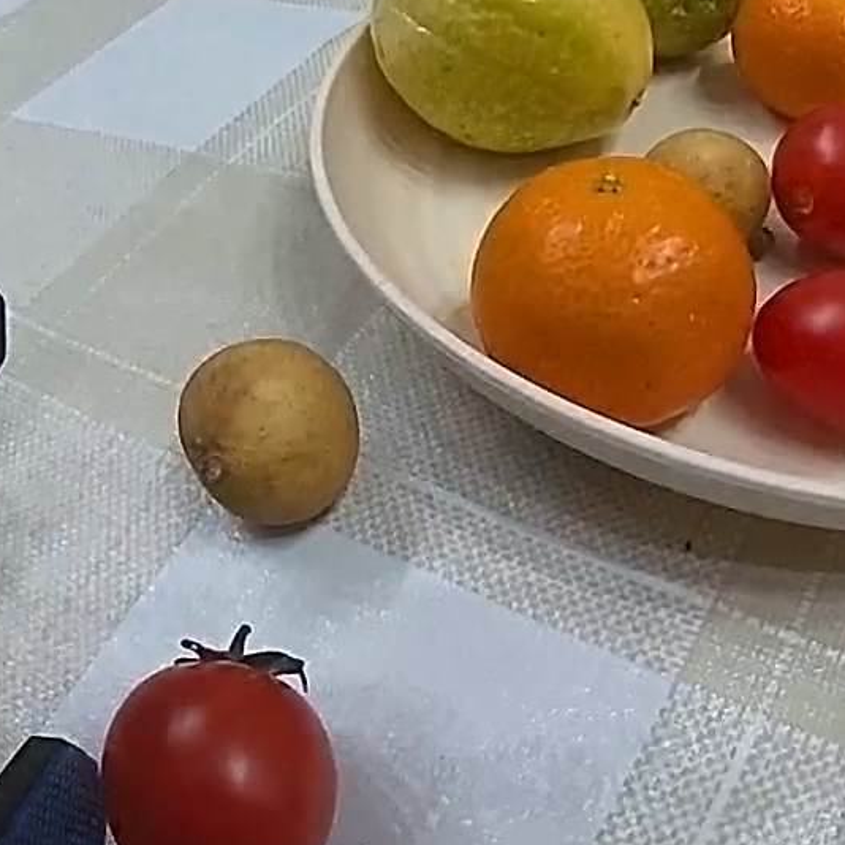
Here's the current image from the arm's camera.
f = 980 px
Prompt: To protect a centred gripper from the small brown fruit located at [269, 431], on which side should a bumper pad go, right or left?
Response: Left

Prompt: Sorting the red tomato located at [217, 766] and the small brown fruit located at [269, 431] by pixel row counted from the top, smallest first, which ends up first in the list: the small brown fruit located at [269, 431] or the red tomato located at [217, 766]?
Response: The small brown fruit

